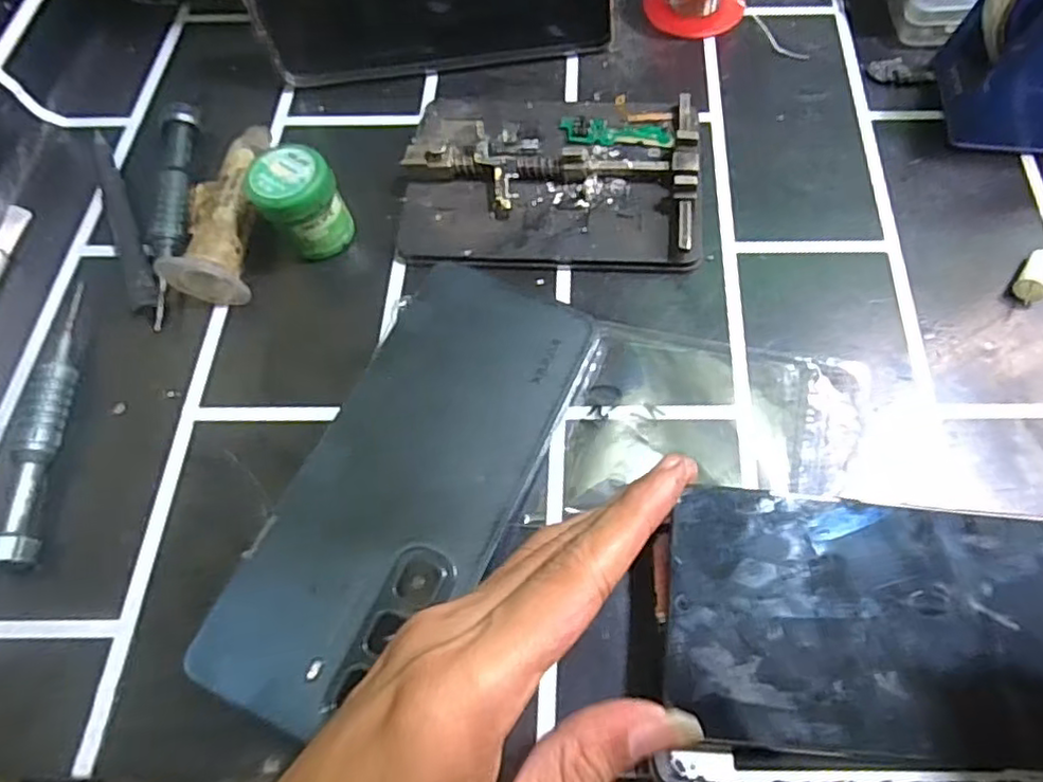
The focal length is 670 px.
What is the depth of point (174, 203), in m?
0.28
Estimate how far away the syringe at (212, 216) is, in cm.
28.5
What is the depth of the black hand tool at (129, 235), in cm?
29.2
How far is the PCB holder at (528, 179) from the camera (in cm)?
29.5
